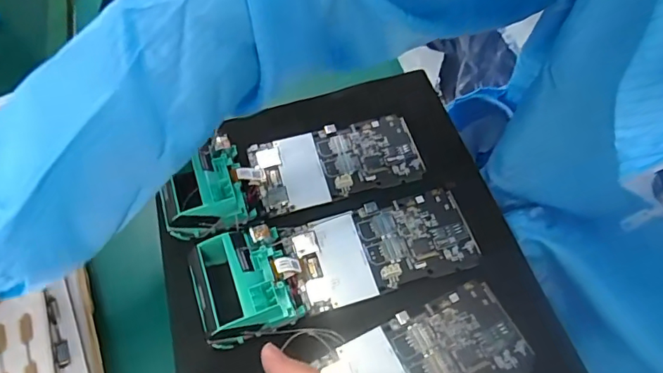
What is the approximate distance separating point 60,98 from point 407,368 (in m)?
0.247

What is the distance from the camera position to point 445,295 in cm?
34.0

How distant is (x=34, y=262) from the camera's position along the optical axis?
0.758ft

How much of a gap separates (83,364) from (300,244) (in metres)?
0.157

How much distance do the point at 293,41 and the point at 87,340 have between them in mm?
228

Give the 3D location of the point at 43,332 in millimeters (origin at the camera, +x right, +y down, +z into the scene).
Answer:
(-175, 89, 305)

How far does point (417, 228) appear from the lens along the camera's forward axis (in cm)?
36.5

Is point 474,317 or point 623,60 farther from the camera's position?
point 474,317

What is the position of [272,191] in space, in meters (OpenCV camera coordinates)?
(-0.046, 0.004, 0.386)

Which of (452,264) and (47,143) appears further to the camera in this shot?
(452,264)

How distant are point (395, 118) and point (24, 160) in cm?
27.5

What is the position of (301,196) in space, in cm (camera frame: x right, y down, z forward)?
(-2.3, 0.7, 38.4)

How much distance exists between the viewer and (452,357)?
12.49 inches

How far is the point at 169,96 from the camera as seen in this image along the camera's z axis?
248 millimetres

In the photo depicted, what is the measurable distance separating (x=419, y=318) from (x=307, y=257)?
8.7cm

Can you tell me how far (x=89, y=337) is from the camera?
0.320 m

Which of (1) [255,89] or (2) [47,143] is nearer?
(2) [47,143]

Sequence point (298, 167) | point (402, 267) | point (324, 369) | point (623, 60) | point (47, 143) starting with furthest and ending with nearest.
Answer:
1. point (298, 167)
2. point (402, 267)
3. point (324, 369)
4. point (623, 60)
5. point (47, 143)

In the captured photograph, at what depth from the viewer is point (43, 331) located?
30.5 centimetres

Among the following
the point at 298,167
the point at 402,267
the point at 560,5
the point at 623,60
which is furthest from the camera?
the point at 298,167

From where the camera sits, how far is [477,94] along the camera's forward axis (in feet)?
1.479

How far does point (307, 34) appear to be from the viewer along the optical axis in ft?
0.895

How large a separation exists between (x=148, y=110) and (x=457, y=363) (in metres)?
0.236
